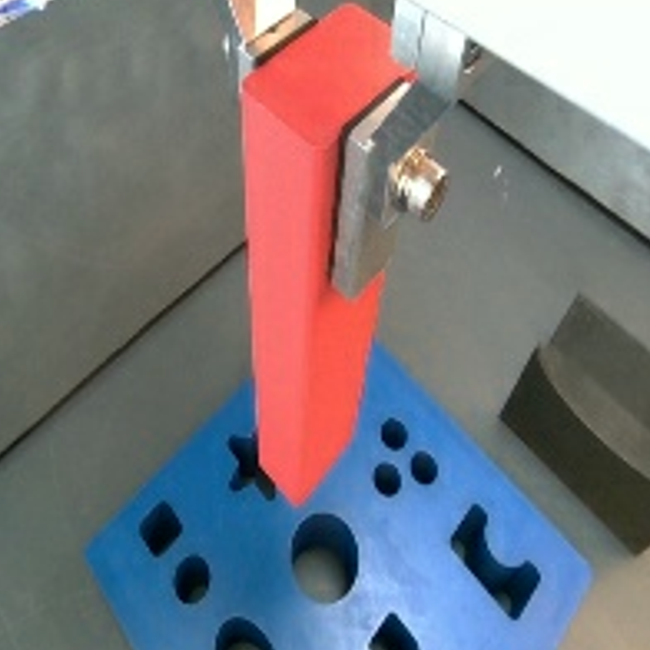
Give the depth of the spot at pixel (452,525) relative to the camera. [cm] roughly 34cm
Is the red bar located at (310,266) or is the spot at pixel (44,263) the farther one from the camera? the spot at pixel (44,263)
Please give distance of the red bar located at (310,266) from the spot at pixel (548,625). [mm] roughly 269mm
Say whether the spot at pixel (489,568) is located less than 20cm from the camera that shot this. no
